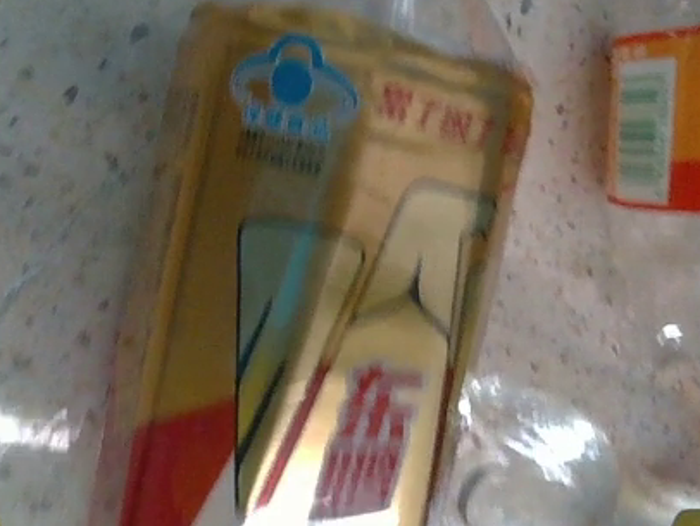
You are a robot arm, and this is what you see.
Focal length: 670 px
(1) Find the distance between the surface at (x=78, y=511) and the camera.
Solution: Somewhere near 0.159m.
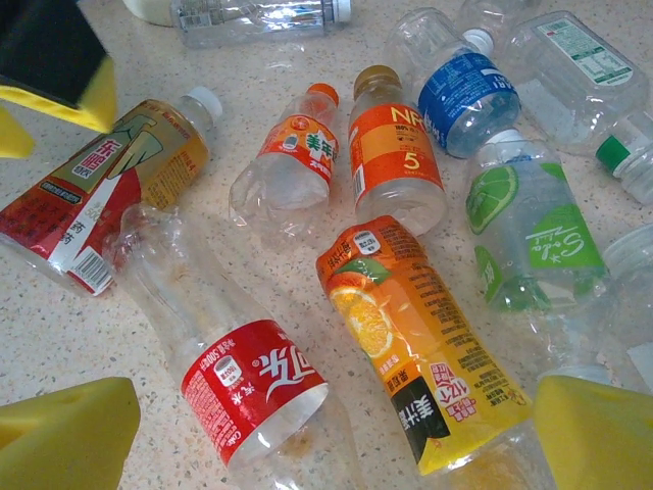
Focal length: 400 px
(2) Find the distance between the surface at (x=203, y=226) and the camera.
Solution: Somewhere near 0.307m.
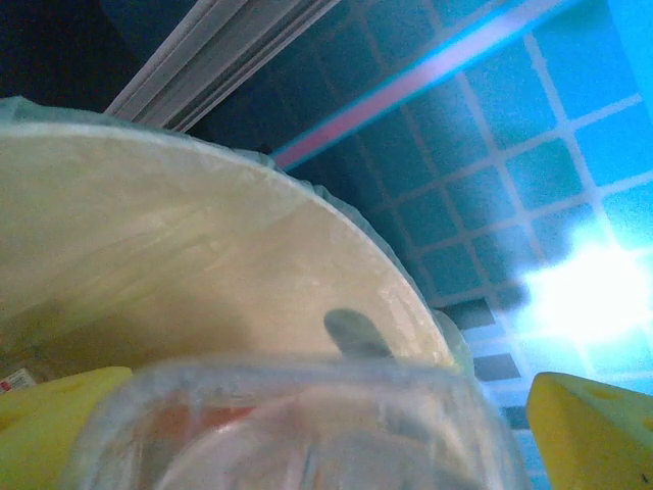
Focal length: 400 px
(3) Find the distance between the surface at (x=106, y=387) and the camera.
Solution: Somewhere near 0.082m.
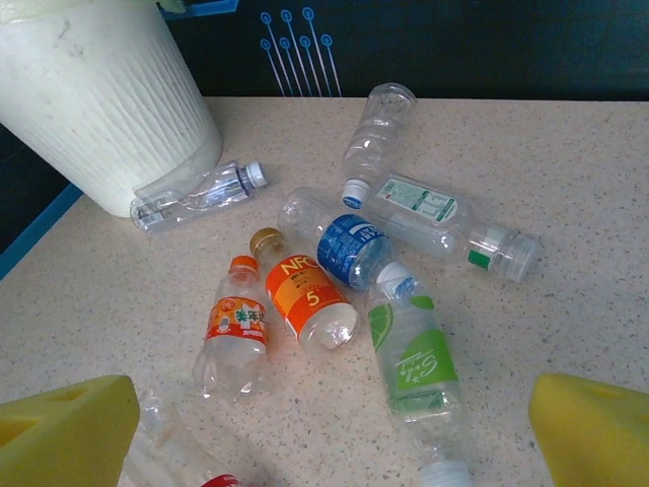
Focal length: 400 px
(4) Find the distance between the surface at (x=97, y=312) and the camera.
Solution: Somewhere near 0.489m.
